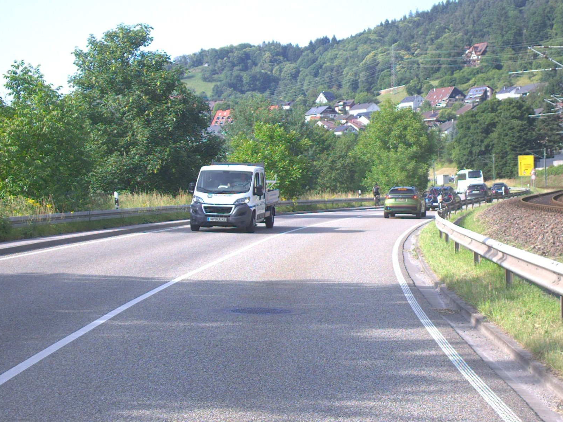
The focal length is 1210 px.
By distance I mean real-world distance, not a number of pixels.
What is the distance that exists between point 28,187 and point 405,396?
2872 centimetres

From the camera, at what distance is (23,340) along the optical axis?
11.7m

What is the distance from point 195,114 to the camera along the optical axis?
187 ft

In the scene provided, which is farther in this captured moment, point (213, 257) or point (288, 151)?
point (288, 151)

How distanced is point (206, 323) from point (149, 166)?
40802 mm

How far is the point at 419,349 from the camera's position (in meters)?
11.8

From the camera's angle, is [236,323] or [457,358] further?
[236,323]

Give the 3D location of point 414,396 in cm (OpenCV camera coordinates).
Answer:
(100, 138, 905)

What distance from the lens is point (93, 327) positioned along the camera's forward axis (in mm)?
12930

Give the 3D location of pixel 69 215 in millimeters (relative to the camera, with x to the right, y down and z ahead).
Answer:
(-6163, 121, 35035)

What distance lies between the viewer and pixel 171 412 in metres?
8.19

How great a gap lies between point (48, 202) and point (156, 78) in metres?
23.2

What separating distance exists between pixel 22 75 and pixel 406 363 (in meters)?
29.1

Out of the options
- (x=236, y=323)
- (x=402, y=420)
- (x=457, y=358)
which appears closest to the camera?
(x=402, y=420)

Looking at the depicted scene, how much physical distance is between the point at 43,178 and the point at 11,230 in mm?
6512

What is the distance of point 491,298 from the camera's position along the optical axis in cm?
1528

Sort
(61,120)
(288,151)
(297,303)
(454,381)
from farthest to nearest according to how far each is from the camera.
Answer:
(288,151)
(61,120)
(297,303)
(454,381)

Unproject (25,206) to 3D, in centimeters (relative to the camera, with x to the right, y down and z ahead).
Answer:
(-751, -14, 3534)

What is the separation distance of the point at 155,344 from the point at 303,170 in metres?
61.0

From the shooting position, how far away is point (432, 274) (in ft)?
72.7

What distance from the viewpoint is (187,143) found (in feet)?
178

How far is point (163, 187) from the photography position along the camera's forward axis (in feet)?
182

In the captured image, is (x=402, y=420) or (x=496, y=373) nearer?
(x=402, y=420)
